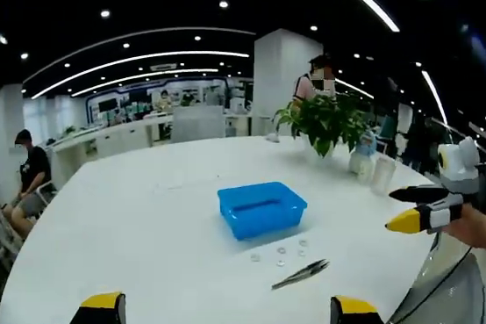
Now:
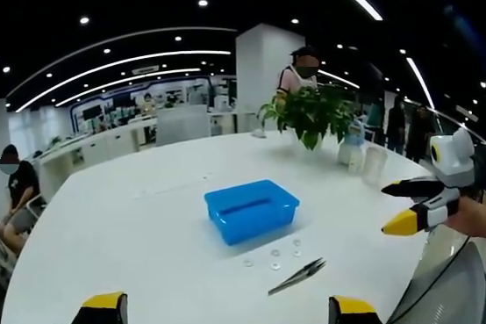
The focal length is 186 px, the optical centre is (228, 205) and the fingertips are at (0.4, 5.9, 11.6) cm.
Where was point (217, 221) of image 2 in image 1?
[228, 217]
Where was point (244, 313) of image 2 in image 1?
[247, 306]
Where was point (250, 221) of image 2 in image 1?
[260, 219]
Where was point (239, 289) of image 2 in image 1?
[245, 283]
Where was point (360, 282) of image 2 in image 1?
[361, 285]
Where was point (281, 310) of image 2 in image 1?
[283, 305]
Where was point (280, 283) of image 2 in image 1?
[284, 279]
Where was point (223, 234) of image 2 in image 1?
[233, 229]
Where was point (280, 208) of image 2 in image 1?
[288, 209]
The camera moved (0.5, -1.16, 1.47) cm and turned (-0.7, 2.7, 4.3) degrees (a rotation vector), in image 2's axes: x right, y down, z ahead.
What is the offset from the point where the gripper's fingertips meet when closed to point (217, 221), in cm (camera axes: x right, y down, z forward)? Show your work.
Match in image 1: (228, 217)
Lens distortion: small
Corrected for the turn = (228, 217) rotated by (0.7, -2.7, -4.3) degrees = (220, 215)
Shift in y = 215 - 221 = -6 px, too small to triangulate
Depth ≈ 34.7 cm
Right of the camera ≈ -2.2 cm
Down from the camera ≈ 3.1 cm
Offset = (right, down, depth) - fingertips = (-2.2, 3.1, 34.7) - (0.4, 5.9, 11.6) = (-2.6, -2.8, 23.1) cm
Between the fingers? no
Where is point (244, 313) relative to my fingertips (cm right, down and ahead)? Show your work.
Match in image 1: (247, 306)
Lens distortion: too large to triangulate
Depth ≈ 23.0 cm
Right of the camera ≈ 2.2 cm
Down from the camera ≈ 15.2 cm
Offset = (right, down, depth) - fingertips = (2.2, 15.2, 23.0) - (0.4, 5.9, 11.6) = (1.8, 9.3, 11.4) cm
Between the fingers? no
